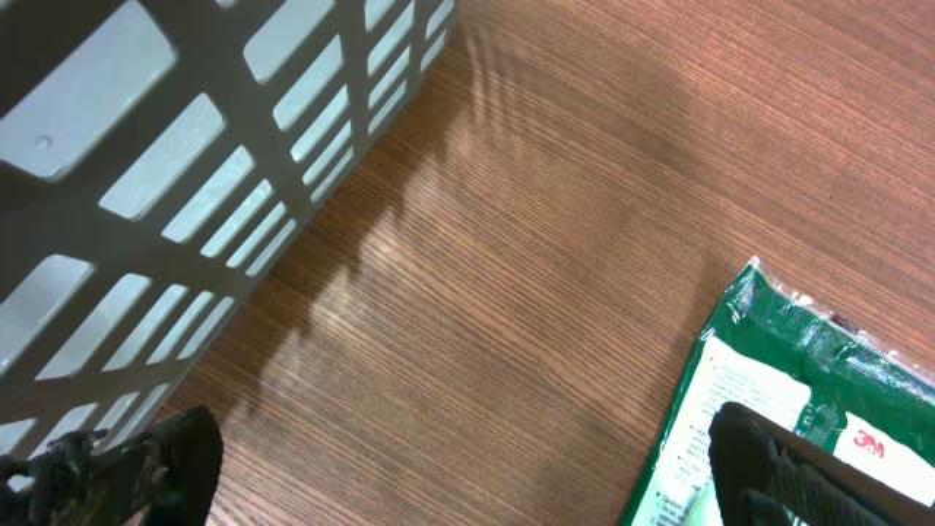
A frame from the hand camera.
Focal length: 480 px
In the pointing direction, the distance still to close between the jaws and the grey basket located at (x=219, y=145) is 3 cm.
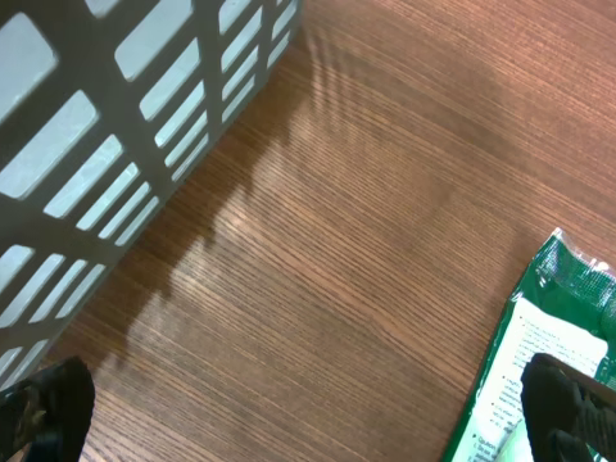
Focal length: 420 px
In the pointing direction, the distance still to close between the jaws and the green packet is 12 cm.
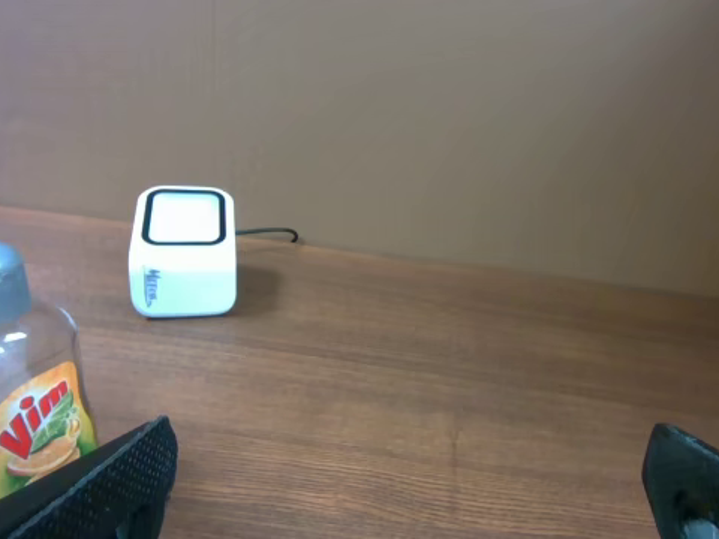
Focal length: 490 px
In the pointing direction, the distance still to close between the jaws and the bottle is 8 cm.
